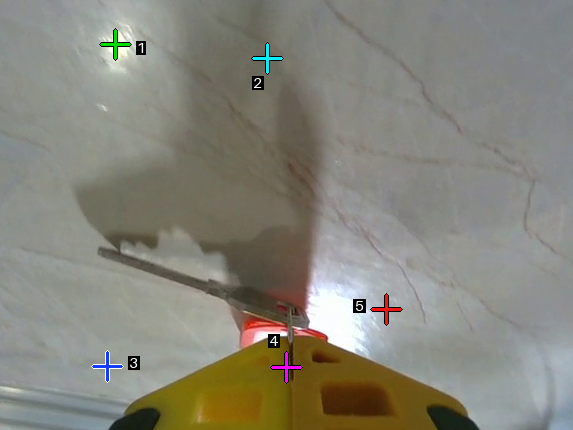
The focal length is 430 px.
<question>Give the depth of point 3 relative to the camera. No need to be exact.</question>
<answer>about 157 mm</answer>
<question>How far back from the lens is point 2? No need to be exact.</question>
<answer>about 71 mm</answer>
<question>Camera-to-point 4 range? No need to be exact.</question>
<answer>about 77 mm</answer>
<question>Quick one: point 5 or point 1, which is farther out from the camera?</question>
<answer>point 5</answer>
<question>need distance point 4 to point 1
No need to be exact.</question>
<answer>about 62 mm</answer>
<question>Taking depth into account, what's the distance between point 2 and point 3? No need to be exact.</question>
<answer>about 134 mm</answer>
